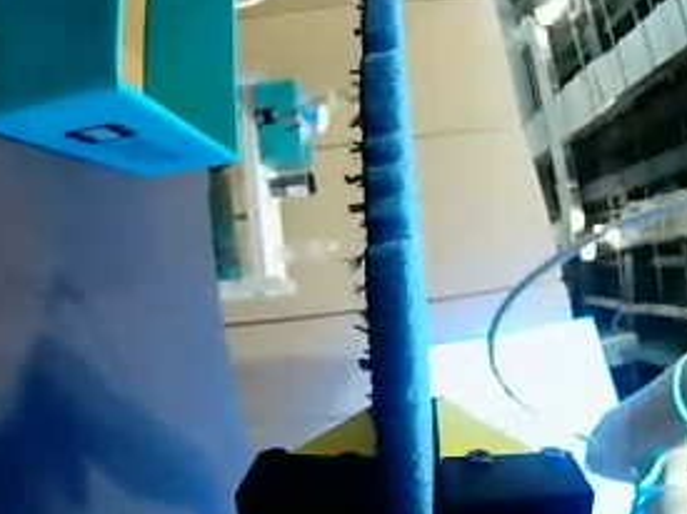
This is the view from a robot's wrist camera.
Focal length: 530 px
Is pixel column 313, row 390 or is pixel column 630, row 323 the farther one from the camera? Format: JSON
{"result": "pixel column 630, row 323"}
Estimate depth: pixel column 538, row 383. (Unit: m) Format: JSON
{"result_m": 1.7}
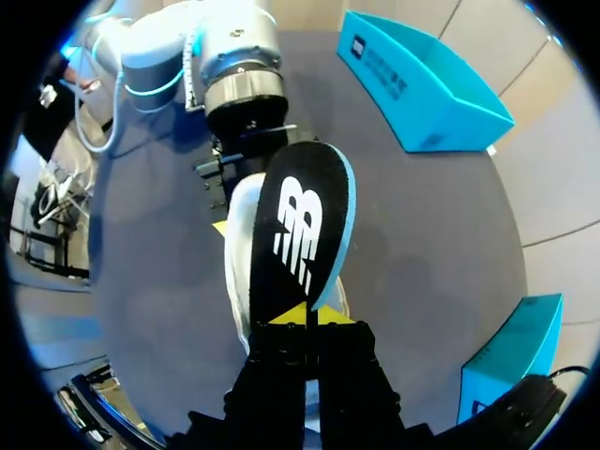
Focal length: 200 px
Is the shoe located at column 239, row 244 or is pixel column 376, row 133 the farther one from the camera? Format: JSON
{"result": "pixel column 376, row 133"}
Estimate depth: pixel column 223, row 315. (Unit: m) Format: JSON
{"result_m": 0.2}
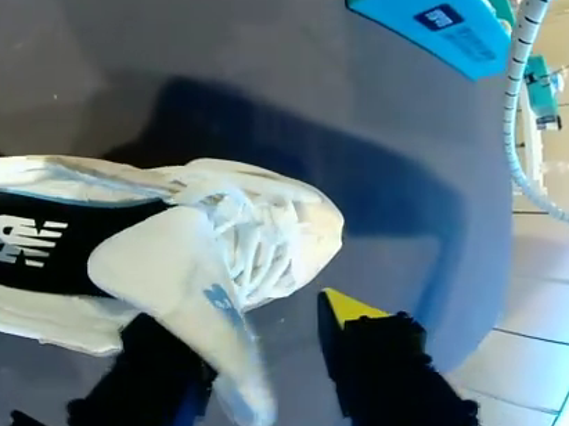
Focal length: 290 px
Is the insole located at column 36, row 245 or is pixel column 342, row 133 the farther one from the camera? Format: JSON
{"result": "pixel column 342, row 133"}
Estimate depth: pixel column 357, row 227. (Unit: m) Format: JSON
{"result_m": 0.3}
